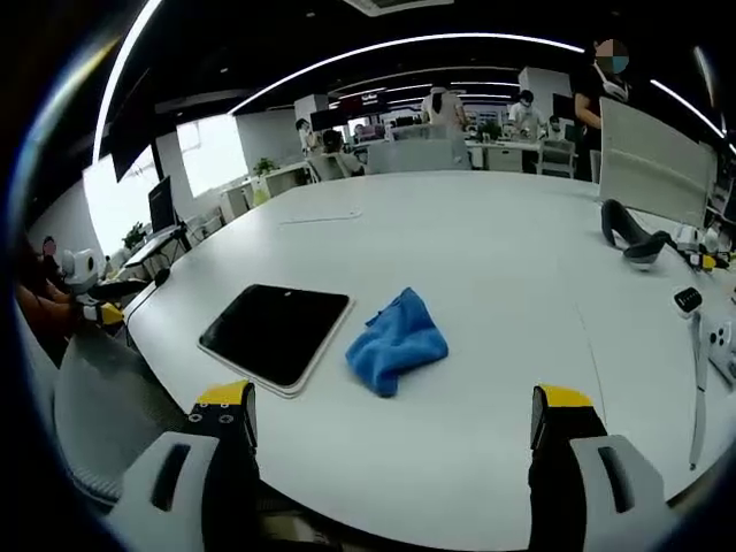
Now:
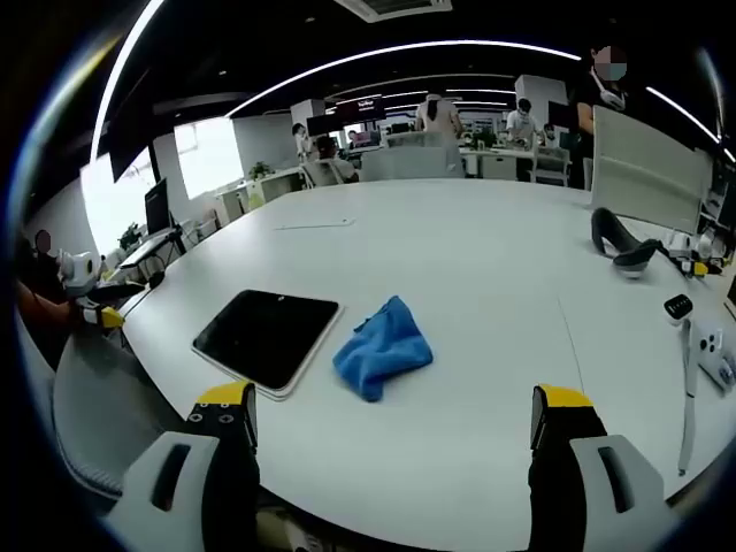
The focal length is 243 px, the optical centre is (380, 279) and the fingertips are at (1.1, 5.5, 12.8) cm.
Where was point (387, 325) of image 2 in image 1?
[401, 318]
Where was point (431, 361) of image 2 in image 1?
[447, 355]
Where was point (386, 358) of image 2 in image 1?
[401, 351]
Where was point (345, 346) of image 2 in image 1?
[357, 340]
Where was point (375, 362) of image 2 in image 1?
[390, 356]
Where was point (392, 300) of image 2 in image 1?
[405, 292]
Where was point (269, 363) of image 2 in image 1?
[278, 360]
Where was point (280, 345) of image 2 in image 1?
[289, 340]
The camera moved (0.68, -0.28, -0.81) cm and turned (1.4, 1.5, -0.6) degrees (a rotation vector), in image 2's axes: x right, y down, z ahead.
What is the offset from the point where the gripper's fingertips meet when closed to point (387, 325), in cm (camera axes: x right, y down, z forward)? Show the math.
Match in image 1: (401, 318)
Lens distortion: small
With the camera's turn undone = (401, 318) rotated by (-1.4, -1.5, 0.6) degrees = (394, 324)
Shift in x = 394 - 387 = 7 px, too small to triangulate
Depth: about 26.6 cm
Right of the camera = (x - centre x) * depth / focal length = (387 - 380) * 26.6 / 243 = 0.8 cm
Down from the camera = (y - centre y) * depth / focal length = (325 - 279) * 26.6 / 243 = 5.0 cm
Offset = (right, down, depth) - fingertips = (0.8, 5.0, 26.6) - (1.1, 5.5, 12.8) = (-0.3, -0.5, 13.8) cm
Would closing now pinch that exact spot? no
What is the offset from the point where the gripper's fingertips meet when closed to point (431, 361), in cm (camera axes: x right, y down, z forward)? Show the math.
Match in image 1: (447, 355)
Lens distortion: small
With the camera's turn undone = (447, 355) rotated by (-1.4, -1.5, 0.6) degrees = (440, 362)
Shift in x = 440 - 431 = 9 px, too small to triangulate
Depth: about 24.0 cm
Right of the camera: about 5.4 cm
Down from the camera: about 8.6 cm
Offset = (right, down, depth) - fingertips = (5.4, 8.6, 24.0) - (1.1, 5.5, 12.8) = (4.3, 3.1, 11.2) cm
Would closing now pinch that exact spot? no
